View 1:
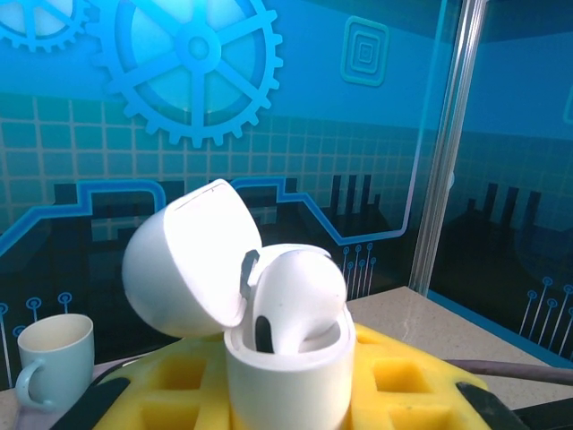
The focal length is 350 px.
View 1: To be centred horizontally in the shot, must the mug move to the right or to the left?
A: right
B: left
A: right
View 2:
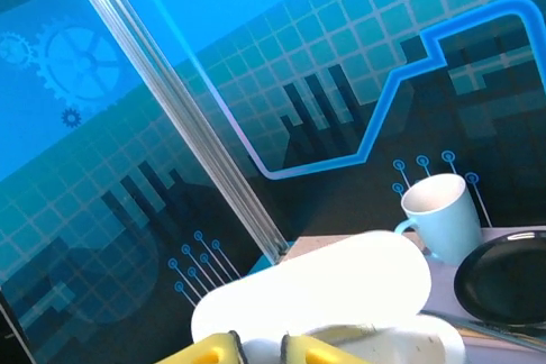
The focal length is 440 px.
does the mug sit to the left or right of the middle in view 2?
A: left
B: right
B: right
